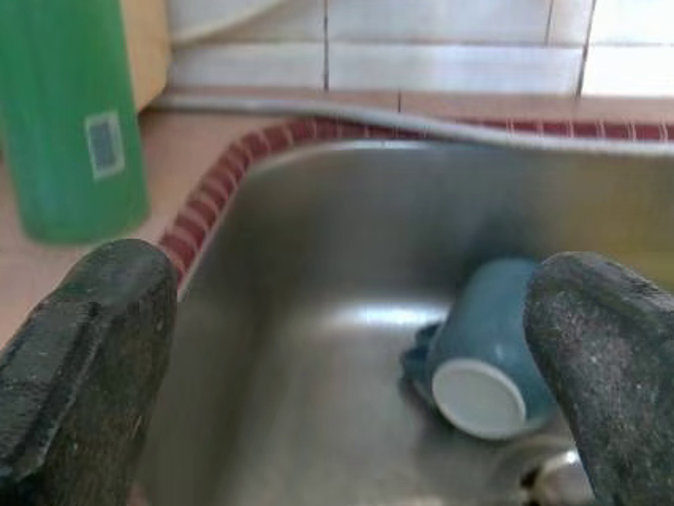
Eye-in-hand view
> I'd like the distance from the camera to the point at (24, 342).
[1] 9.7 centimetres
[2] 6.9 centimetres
[2]
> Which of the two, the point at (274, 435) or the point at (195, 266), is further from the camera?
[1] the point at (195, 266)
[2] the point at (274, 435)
[2]
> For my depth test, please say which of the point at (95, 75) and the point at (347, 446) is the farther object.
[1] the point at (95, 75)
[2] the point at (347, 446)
[2]
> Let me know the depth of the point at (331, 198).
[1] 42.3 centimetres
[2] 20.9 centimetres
[1]
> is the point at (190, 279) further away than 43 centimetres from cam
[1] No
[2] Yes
[1]
